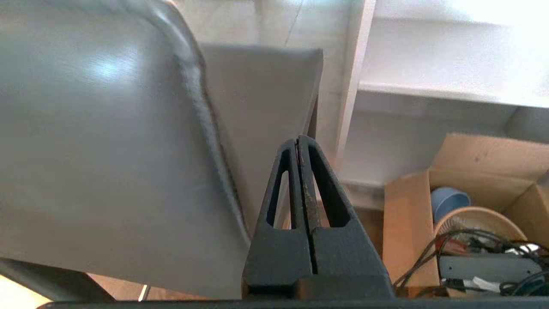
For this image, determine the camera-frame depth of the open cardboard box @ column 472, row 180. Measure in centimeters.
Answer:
70 cm
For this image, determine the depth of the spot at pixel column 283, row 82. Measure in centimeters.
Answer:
40 cm
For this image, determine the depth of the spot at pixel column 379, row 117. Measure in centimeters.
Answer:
100 cm
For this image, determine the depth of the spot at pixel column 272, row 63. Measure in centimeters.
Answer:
43 cm
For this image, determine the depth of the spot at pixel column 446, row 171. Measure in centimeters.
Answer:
70 cm
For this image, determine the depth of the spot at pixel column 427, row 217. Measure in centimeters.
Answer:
64 cm
